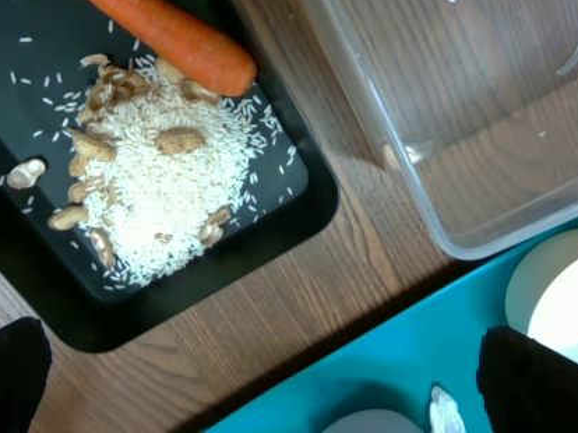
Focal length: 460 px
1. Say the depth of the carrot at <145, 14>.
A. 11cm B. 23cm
B
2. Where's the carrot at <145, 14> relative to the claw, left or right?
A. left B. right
A
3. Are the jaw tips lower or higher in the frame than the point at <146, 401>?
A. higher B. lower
A
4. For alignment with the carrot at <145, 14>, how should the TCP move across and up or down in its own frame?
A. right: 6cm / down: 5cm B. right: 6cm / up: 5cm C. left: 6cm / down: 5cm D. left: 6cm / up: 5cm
D
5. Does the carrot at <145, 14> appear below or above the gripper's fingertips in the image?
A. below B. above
B
